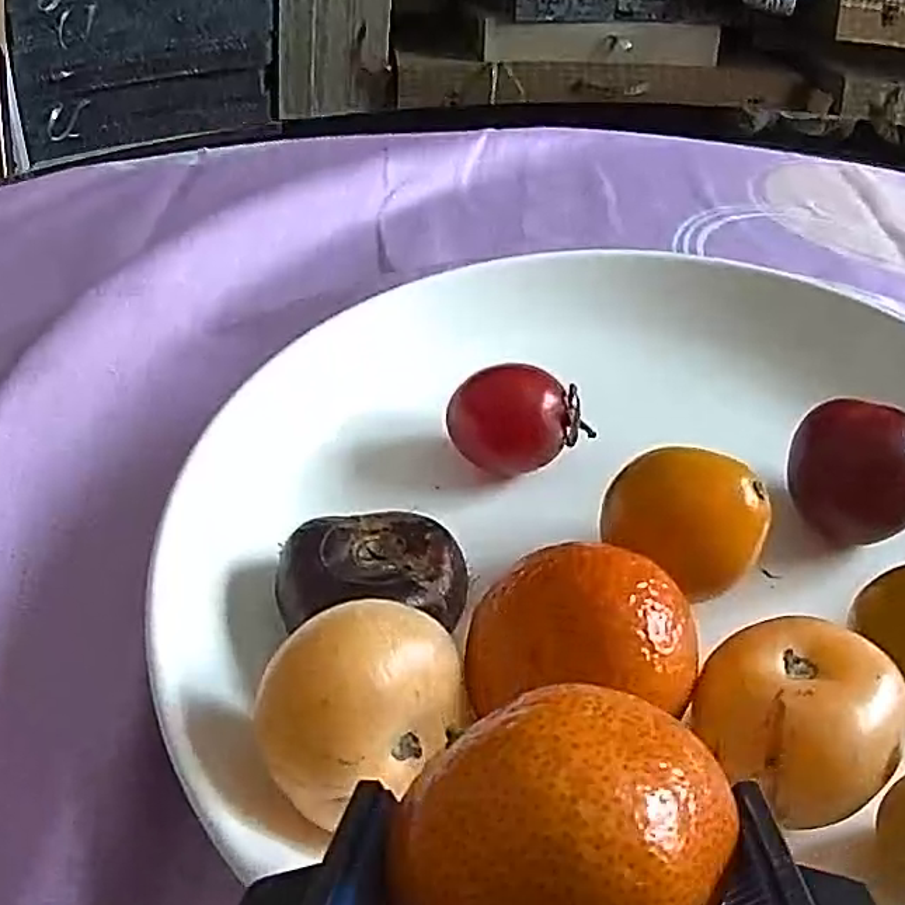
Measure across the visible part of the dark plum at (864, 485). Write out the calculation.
True span ≈ 3.9 cm
Opposite edges: (843, 397), (878, 540)
Span in pixels = √((878 - 843)² + (540 - 397)²) = 147 px
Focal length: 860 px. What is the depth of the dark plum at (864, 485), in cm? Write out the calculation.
Depth = focal length · true span / span in pixels = 860 · 3.9 / 147 = 22.8 cm
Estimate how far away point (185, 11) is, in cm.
90.8
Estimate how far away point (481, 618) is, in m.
0.166
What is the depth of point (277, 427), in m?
0.217
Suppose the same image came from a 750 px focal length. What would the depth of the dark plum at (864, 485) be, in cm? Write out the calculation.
Depth = focal length · true span / span in pixels = 750 · 3.9 / 147 = 19.9 cm
